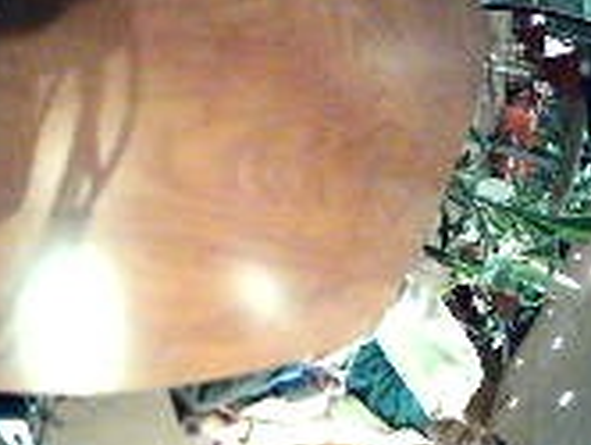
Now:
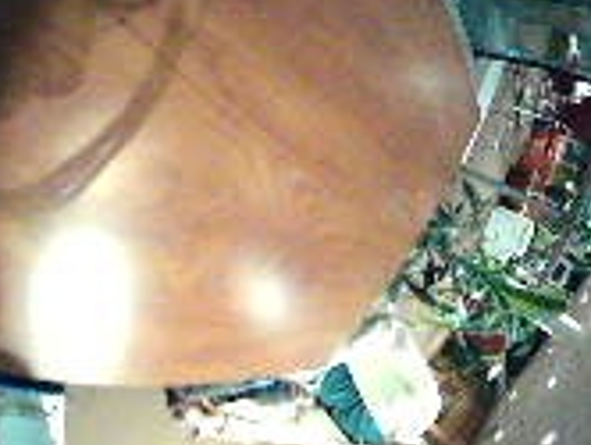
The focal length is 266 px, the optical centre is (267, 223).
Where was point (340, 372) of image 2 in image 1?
[370, 350]
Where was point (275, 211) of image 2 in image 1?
[332, 59]
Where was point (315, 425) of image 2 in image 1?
[347, 416]
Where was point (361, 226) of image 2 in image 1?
[417, 122]
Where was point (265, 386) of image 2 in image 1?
[291, 379]
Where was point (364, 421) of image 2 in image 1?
[405, 401]
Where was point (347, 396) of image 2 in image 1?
[380, 377]
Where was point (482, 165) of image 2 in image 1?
hidden
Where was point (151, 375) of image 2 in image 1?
[150, 371]
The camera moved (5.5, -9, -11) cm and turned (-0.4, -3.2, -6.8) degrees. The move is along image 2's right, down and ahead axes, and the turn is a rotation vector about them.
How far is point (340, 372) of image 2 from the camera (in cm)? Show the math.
In image 1: (370, 350)
Lens distortion: too large to triangulate
Depth ≈ 82.4 cm
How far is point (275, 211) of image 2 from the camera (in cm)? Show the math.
In image 1: (332, 59)
Lens distortion: too large to triangulate
Depth ≈ 26.1 cm
